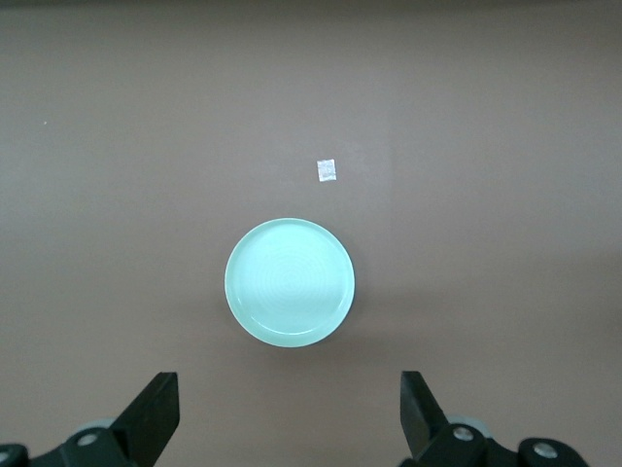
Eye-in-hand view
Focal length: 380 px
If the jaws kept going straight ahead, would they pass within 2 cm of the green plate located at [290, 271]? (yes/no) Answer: No
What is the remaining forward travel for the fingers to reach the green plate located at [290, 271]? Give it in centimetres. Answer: 38.2 cm
